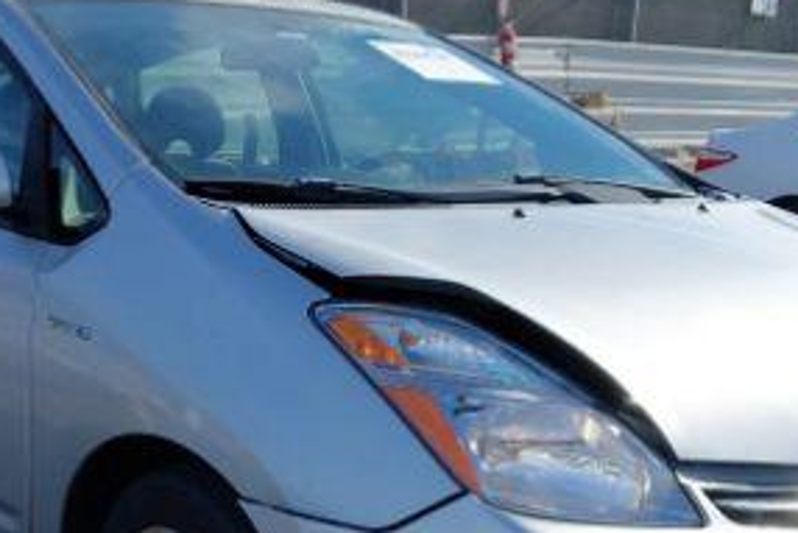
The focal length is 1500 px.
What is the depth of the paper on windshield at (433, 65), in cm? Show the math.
Edges: (368, 42), (499, 80)
True span ≈ 36.0 cm
Span in pixels = √((499 - 368)² + (80 - 42)²) = 136 px
Depth = focal length · true span / span in pixels = 1500 · 36.0 / 136 = 397.1 cm
